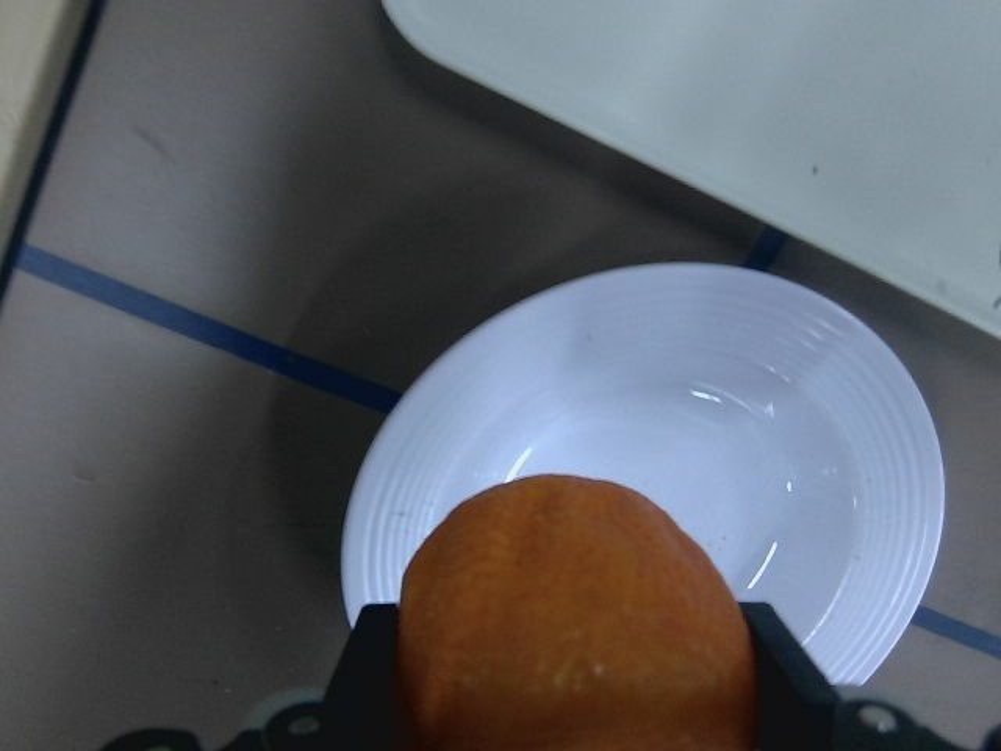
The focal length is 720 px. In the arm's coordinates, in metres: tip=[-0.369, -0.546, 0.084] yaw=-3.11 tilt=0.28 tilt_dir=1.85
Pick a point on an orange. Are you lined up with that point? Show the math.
Orange: at (568, 621)
Going straight down, the gripper lands at: (520, 441)
Gap right in the picture ≈ -0.003 m
Gap up in the picture ≈ 0.029 m (as if seen from straight overhead; perspective puts the point's pixel below the landing spot)
Picture right, in the arm's axes = (cos(yaw), sin(yaw)) = (cos(-3.11), sin(-3.11)) = (-1.000, -0.032)
Picture up, in the arm's axes = (-sin(yaw), cos(yaw)) = (0.032, -1.000)
Move = gap right · picture right + gap up · picture up = -0.003 · (-1.000, -0.032) + 0.029 · (0.032, -1.000) = (0.004, -0.029) m
New position = tip + move = (-0.369, -0.546) + (0.004, -0.029) = (-0.365, -0.575) m
Length of the move = √(0.004² + (-0.029)²) = 0.029 m
Lined up (within 0.02 m)? 0.029 ≥ 0.02, so no
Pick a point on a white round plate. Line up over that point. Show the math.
White round plate: at (717, 390)
Going straight down, the gripper lands at: (520, 441)
Gap right in the picture ≈ 0.070 m
Gap up in the picture ≈ 0.013 m
Picture right, in the arm's axes = (cos(yaw), sin(yaw)) = (cos(-3.11), sin(-3.11)) = (-1.000, -0.032)
Picture up, in the arm's axes = (-sin(yaw), cos(yaw)) = (0.032, -1.000)
Move = gap right · picture right + gap up · picture up = 0.070 · (-1.000, -0.032) + 0.013 · (0.032, -1.000) = (-0.070, -0.015) m
New position = tip + move = (-0.369, -0.546) + (-0.070, -0.015) = (-0.439, -0.561) m
Length of the move = √((-0.070)² + (-0.015)²) = 0.072 m
Lined up before the move (within 0.02 m)? 0.072 ≥ 0.02, so no
